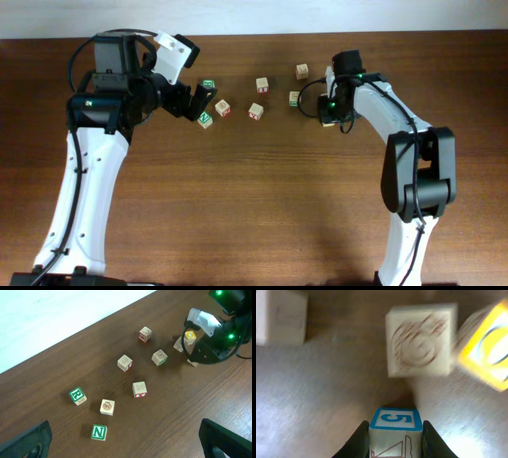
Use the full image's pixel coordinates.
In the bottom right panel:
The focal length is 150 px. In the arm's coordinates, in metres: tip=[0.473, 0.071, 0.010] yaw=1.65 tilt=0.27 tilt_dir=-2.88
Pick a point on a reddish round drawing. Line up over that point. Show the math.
Reddish round drawing: pixel (420, 338)
Going straight down, the gripper lands at: (394, 429)
Gap right in the image ≈ 0.013 m
Gap up in the image ≈ 0.055 m
Image right, in the arm's axes = (cos(yaw), sin(yaw)) = (cos(1.65), sin(1.65)) = (-0.079, 0.997)
Image up, in the arm's axes = (-sin(yaw), cos(yaw)) = (-0.997, -0.079)
Move = gap right × image right + gap up × image up = 0.013 × (-0.079, 0.997) + 0.055 × (-0.997, -0.079) = (-0.056, 0.009) m
Goal = tip + move = (0.473, 0.071) + (-0.056, 0.009) = (0.417, 0.080) m
Distance to move = √((-0.056)² + 0.009²) = 0.057 m
Lined up to begin with (within 0.02 m)? 0.057 ≥ 0.02, so no
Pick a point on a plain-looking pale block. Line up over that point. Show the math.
Plain-looking pale block: pixel (274, 315)
Going straight down, the gripper lands at: (394, 429)
Gap right in the image ≈ -0.062 m
Gap up in the image ≈ 0.067 m
Image right, in the arm's axes = (cos(yaw), sin(yaw)) = (cos(1.65), sin(1.65)) = (-0.079, 0.997)
Image up, in the arm's axes = (-sin(yaw), cos(yaw)) = (-0.997, -0.079)
Move = gap right × image right + gap up × image up = -0.062 × (-0.079, 0.997) + 0.067 × (-0.997, -0.079) = (-0.062, -0.067) m
Goal = tip + move = (0.473, 0.071) + (-0.062, -0.067) = (0.411, 0.004) m
Distance to move = √((-0.062)² + (-0.067)²) = 0.091 m
Lined up to begin with (within 0.02 m)? 0.091 ≥ 0.02, so no
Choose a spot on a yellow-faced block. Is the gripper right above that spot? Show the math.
Yellow-faced block: pixel (501, 344)
Going straight down, the gripper lands at: (394, 429)
Gap right in the image ≈ 0.050 m
Gap up in the image ≈ 0.053 m
Image right, in the arm's axes = (cos(yaw), sin(yaw)) = (cos(1.65), sin(1.65)) = (-0.079, 0.997)
Image up, in the arm's axes = (-sin(yaw), cos(yaw)) = (-0.997, -0.079)
Move = gap right × image right + gap up × image up = 0.050 × (-0.079, 0.997) + 0.053 × (-0.997, -0.079) = (-0.057, 0.046) m
Goal = tip + move = (0.473, 0.071) + (-0.057, 0.046) = (0.416, 0.117) m
Distance to move = √((-0.057)² + 0.046²) = 0.073 m
Lined up (within 0.02 m)? 0.073 ≥ 0.02, so no
